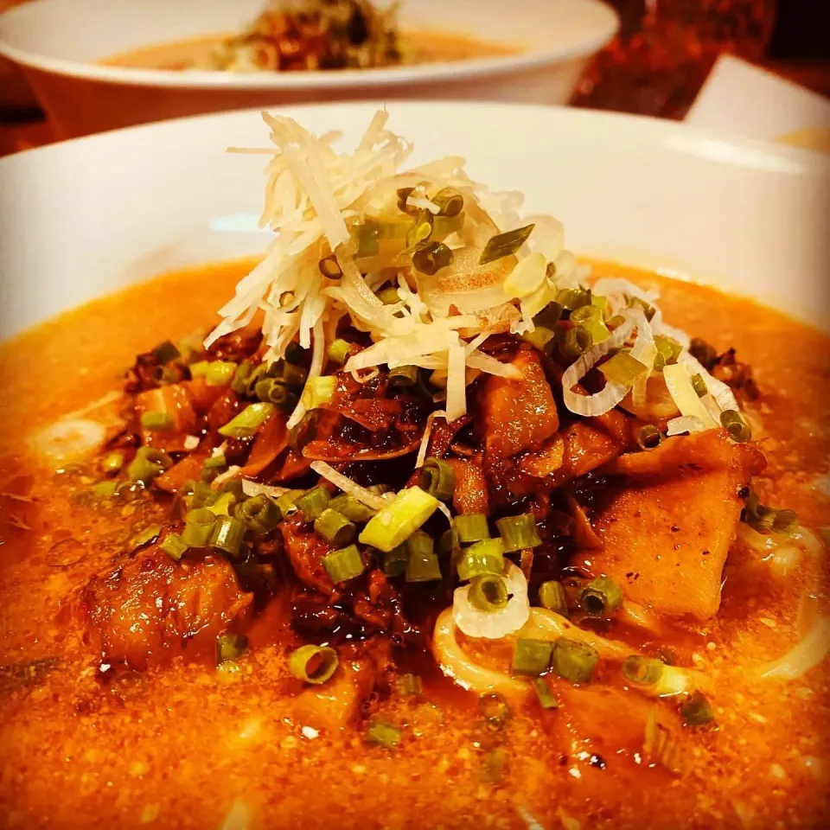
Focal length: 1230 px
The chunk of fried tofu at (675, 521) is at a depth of 182 mm.
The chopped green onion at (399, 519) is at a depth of 172 mm.
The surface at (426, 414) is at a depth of 182 mm.
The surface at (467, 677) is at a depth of 174 mm.
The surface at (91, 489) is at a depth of 205 mm.
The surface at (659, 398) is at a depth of 190 mm.
